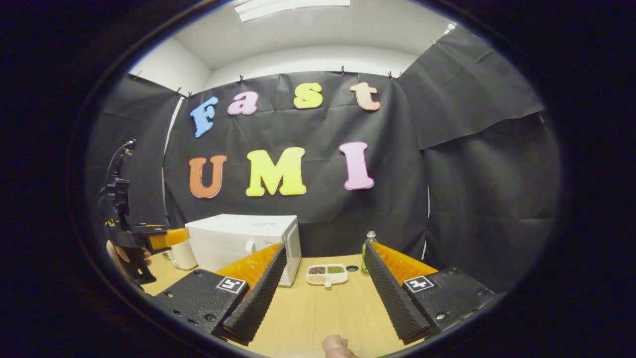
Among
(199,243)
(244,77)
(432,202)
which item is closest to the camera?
(199,243)

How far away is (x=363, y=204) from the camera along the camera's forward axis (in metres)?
0.844

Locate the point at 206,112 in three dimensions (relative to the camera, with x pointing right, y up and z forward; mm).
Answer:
(-852, 602, 871)

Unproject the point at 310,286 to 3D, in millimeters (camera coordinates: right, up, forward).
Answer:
(-30, -418, 451)

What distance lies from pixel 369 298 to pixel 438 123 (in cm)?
97.1

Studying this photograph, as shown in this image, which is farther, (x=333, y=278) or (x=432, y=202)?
(x=432, y=202)

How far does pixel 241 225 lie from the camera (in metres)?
0.517

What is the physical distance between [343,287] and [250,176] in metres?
0.799

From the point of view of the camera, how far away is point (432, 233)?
0.719m

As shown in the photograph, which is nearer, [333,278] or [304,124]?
[333,278]

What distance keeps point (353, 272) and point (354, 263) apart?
0.287ft

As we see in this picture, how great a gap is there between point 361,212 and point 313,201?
27.7cm

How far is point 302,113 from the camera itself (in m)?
0.914

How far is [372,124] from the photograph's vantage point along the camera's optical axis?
2.913 feet

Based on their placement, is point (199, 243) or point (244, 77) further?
point (244, 77)

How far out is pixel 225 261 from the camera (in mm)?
439

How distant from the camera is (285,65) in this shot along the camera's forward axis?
99.8 centimetres

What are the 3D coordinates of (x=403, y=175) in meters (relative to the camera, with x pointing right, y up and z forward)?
(0.501, 0.044, 0.851)

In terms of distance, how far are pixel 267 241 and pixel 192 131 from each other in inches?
42.09

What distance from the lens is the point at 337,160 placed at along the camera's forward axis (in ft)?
2.872

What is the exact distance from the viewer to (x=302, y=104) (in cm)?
92.1

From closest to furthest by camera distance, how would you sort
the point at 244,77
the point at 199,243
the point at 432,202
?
the point at 199,243 < the point at 432,202 < the point at 244,77

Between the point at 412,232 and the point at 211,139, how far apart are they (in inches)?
58.05
